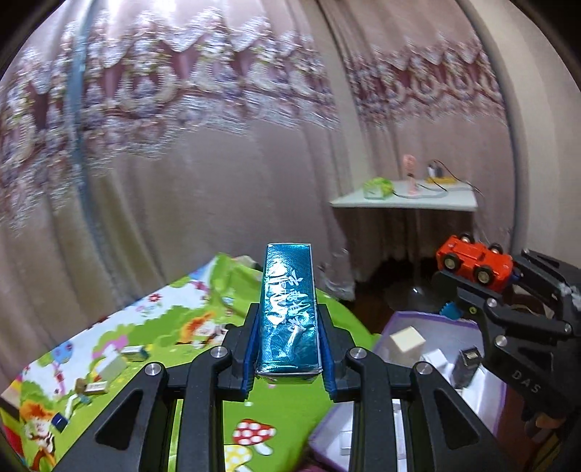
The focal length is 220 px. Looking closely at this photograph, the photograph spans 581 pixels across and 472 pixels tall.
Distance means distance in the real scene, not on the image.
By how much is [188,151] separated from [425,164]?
133.2 cm

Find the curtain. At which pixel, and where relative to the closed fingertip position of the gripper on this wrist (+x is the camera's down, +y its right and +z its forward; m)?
(218, 145), offset (-0.390, -0.232, 0.545)

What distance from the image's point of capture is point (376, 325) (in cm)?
114.4

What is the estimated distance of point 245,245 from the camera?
0.820m

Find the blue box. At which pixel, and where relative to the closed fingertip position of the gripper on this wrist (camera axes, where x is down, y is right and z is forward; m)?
(289, 312), offset (-0.007, 0.001, -0.034)

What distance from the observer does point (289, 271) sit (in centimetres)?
11.0

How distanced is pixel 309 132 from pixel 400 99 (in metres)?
0.789

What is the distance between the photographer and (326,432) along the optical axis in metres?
0.228

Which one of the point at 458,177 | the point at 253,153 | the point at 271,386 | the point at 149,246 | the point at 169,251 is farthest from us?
the point at 458,177

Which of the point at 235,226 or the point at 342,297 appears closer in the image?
the point at 235,226

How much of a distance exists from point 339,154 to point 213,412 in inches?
47.86

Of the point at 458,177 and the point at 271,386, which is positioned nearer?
the point at 271,386

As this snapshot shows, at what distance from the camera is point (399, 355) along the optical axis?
33.0cm

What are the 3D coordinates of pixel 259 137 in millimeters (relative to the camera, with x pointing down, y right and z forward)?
(-415, -100, 747)

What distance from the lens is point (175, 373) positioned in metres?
0.068

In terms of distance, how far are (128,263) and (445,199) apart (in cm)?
116.9

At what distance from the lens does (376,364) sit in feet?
0.230

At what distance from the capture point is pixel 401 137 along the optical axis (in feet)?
3.879

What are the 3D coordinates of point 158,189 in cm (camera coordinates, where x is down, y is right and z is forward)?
(-18.9, -39.3, 59.1)
